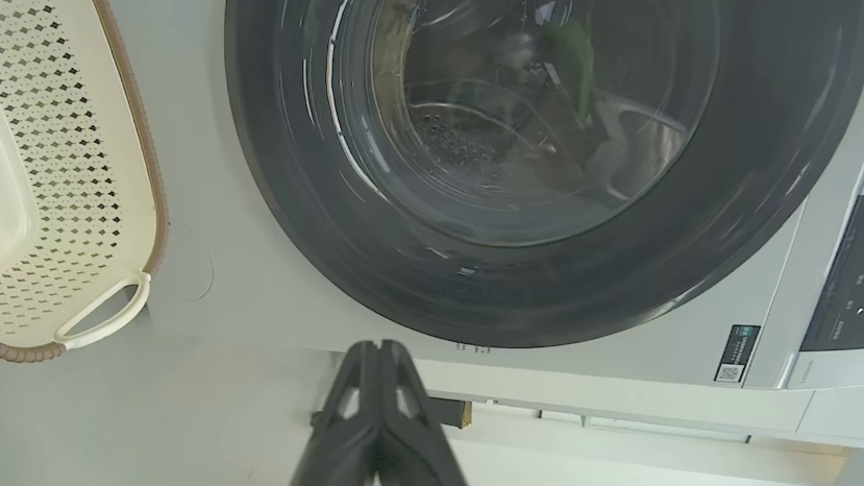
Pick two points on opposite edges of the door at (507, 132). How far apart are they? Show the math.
Actual size ≈ 44.5 cm
Edges: (237, 132), (842, 132)
Apparent size = 842 − 237 = 605 px
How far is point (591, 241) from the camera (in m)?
0.453
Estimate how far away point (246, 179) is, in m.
0.510
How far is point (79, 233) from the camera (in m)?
0.475
